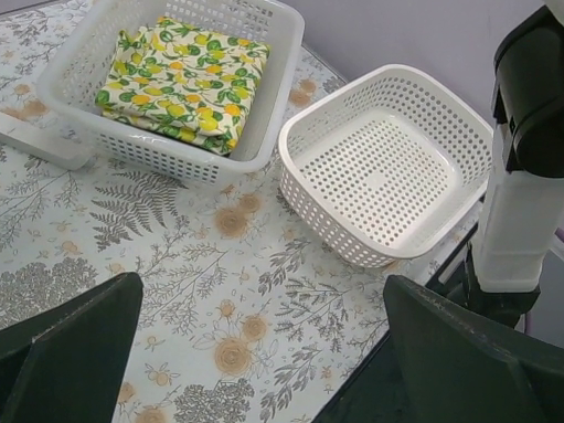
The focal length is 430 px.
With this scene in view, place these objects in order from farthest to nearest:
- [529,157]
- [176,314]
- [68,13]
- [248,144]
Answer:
[68,13], [248,144], [176,314], [529,157]

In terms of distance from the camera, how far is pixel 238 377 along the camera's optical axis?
45.5cm

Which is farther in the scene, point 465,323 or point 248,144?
point 248,144

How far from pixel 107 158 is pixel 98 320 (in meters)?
0.490

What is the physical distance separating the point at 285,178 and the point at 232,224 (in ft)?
0.296

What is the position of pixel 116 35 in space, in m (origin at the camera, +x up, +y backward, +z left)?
(0.240, -0.592, 0.227)

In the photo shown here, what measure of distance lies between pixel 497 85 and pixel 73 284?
43.8cm

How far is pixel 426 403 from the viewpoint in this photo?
111 mm

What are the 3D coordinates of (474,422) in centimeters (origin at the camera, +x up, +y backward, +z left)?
(-4.2, -8.5, -3.8)

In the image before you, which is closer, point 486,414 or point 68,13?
point 486,414

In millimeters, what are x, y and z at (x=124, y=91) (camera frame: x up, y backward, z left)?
(150, -541, 198)

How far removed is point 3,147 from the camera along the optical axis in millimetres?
520

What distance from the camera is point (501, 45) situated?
30.9 cm

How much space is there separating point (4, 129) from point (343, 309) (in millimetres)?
469

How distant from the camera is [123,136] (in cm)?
45.8

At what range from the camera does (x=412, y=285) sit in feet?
0.417

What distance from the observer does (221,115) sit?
1.817 ft

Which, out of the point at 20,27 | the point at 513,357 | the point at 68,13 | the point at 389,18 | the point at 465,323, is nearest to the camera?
the point at 513,357

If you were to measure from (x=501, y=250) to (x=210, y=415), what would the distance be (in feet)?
1.067

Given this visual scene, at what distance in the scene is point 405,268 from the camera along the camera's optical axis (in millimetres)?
606

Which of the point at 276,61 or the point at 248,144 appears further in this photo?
the point at 276,61

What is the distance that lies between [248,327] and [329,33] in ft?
1.929

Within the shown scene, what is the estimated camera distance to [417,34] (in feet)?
2.365
